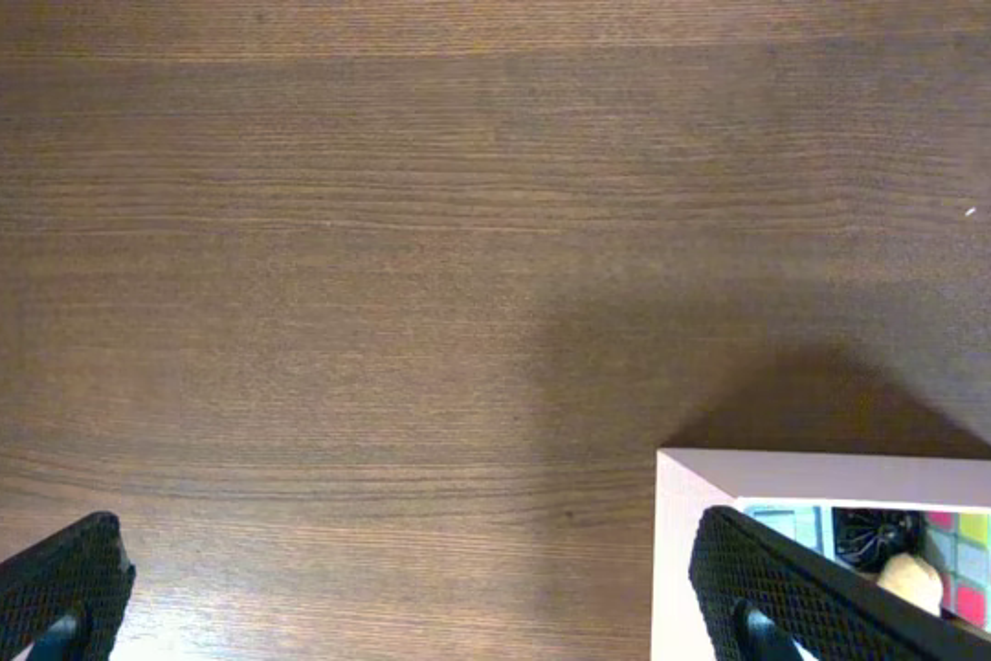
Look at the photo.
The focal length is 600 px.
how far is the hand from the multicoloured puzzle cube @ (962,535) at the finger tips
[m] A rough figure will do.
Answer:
about 0.32 meters
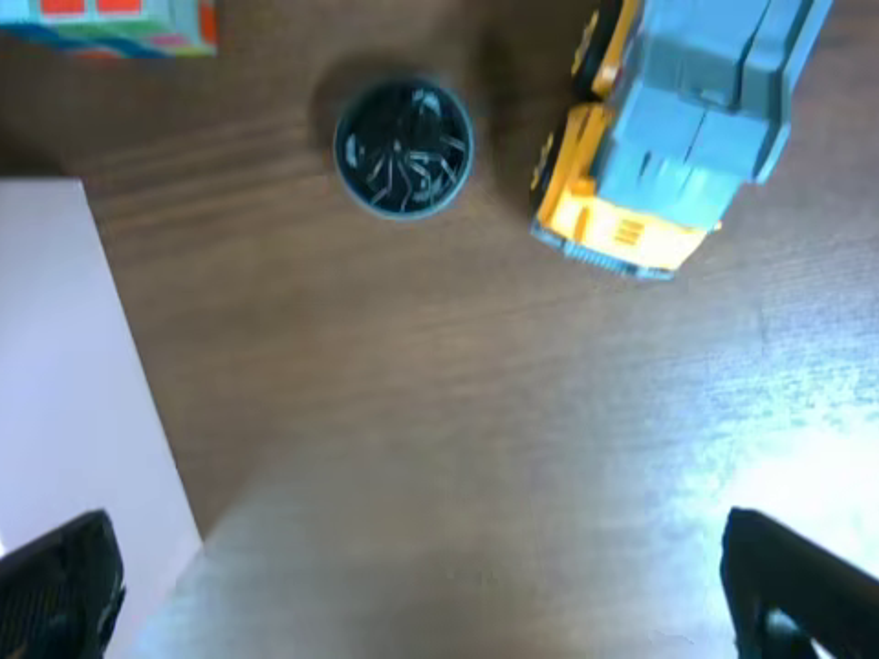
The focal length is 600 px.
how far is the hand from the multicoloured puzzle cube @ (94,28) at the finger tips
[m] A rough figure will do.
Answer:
about 0.20 meters
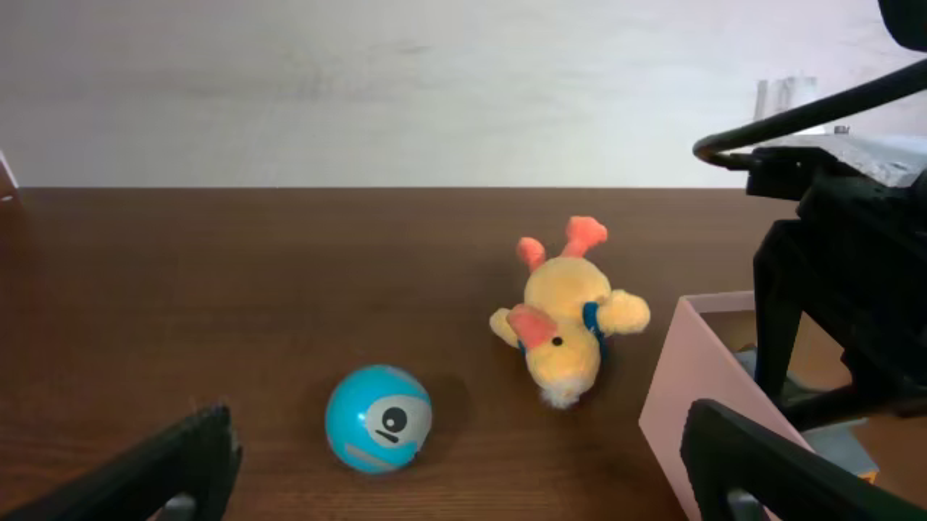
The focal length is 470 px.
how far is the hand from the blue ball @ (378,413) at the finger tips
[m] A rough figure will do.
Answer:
about 0.16 meters
